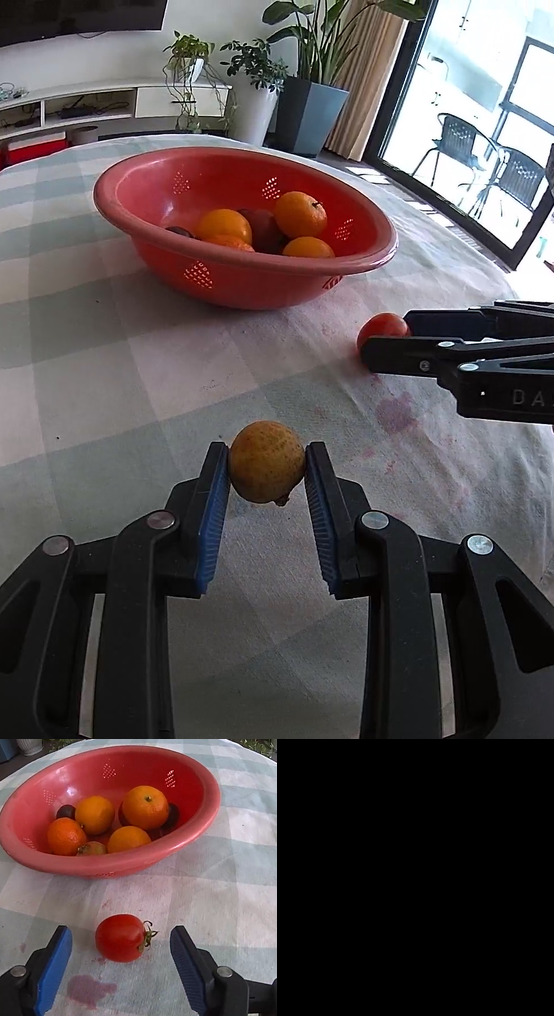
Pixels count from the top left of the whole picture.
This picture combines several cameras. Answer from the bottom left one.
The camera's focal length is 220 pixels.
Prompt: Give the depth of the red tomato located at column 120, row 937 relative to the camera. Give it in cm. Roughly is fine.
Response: ~12 centimetres

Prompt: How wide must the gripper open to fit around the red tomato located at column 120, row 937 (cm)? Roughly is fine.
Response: ~3 centimetres

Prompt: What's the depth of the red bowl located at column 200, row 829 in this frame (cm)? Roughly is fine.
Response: ~12 centimetres

